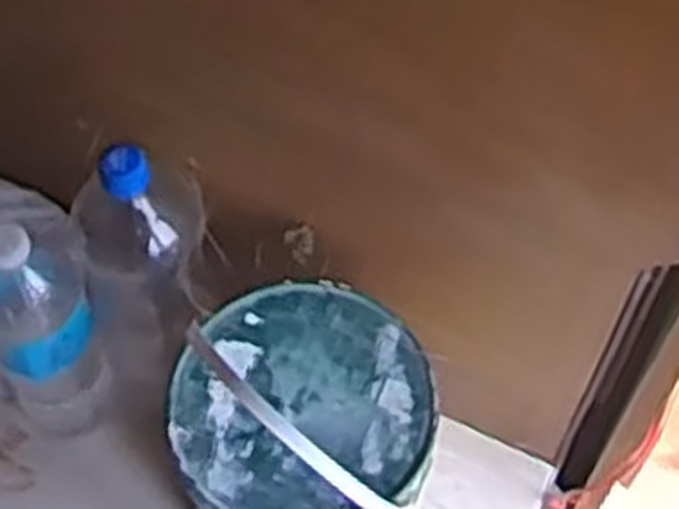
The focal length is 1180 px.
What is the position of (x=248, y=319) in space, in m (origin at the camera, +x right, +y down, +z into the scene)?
(-0.060, 0.043, 0.782)

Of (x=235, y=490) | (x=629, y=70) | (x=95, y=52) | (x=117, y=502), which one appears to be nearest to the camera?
(x=629, y=70)

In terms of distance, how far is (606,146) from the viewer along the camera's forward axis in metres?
0.62

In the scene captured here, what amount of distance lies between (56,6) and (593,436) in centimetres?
51.6

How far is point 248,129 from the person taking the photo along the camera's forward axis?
80.5 cm

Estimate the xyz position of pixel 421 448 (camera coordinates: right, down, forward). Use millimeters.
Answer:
(50, 118, 734)

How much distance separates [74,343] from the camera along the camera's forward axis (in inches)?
32.67

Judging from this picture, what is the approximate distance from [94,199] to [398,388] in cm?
23.1

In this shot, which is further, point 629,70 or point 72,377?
point 72,377

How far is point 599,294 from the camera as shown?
0.73 m

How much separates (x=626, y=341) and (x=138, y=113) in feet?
1.20

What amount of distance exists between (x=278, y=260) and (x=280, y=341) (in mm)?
72

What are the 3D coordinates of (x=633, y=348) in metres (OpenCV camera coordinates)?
(0.186, 0.059, 0.765)

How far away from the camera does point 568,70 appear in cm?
60.8

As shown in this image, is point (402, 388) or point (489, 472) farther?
point (489, 472)

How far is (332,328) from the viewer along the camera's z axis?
780mm

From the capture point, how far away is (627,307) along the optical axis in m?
0.72

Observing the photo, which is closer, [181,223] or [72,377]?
[181,223]

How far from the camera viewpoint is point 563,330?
77.9 cm

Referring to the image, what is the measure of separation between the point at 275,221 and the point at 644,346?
260 mm

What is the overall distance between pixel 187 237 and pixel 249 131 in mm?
85

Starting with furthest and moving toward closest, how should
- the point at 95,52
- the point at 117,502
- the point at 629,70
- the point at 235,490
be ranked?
the point at 117,502
the point at 95,52
the point at 235,490
the point at 629,70

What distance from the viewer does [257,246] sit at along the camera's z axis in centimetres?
83.2
